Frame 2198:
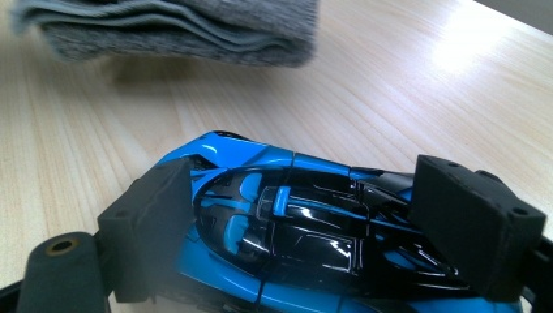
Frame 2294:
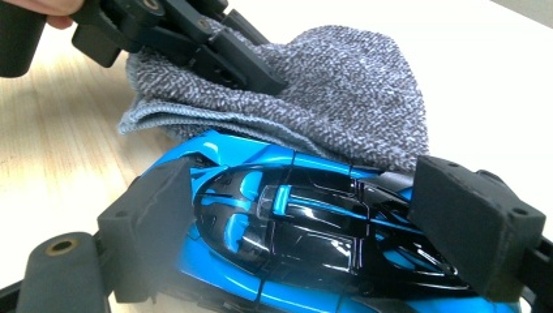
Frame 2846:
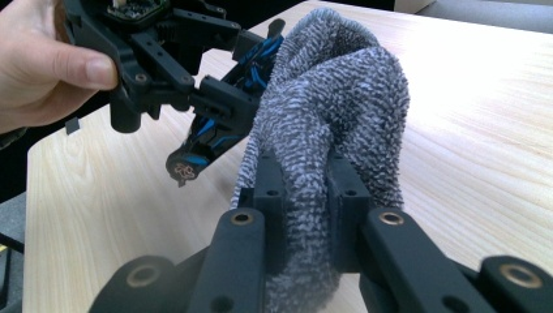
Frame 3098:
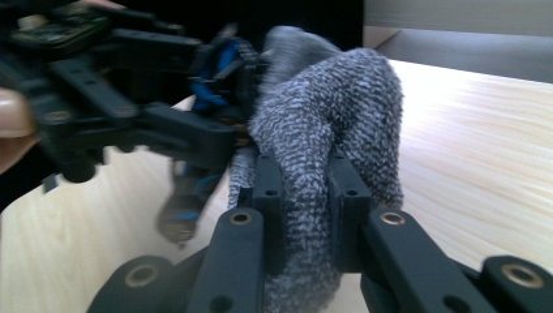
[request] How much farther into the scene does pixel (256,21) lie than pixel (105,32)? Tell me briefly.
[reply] Roughly 82.5 cm farther from the camera.
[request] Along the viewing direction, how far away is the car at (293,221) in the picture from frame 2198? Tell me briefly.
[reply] 9.4 cm, roughly.
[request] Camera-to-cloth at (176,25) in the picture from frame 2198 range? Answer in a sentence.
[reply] It's roughly 13.8 cm from the lens.
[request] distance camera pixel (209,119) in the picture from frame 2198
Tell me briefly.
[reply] 16.5 cm from the camera.
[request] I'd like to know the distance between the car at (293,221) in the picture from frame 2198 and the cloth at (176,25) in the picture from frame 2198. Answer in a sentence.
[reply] I get 11.0 cm.
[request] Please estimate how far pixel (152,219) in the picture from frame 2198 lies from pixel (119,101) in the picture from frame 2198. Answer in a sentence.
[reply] It comes to 13.3 cm.
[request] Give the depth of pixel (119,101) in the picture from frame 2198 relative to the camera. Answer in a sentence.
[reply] It's about 17.1 cm away.
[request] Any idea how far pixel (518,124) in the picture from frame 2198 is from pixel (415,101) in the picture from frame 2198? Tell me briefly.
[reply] Estimated: 6.5 cm.
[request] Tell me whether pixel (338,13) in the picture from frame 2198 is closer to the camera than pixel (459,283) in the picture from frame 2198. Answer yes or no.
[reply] no
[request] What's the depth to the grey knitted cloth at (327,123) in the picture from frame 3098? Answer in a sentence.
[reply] The grey knitted cloth at (327,123) in the picture from frame 3098 sits about 9.9 cm away.
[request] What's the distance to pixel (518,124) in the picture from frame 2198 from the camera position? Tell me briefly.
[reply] About 18.1 cm from the camera.
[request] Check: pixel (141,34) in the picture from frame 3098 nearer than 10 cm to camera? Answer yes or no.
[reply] no
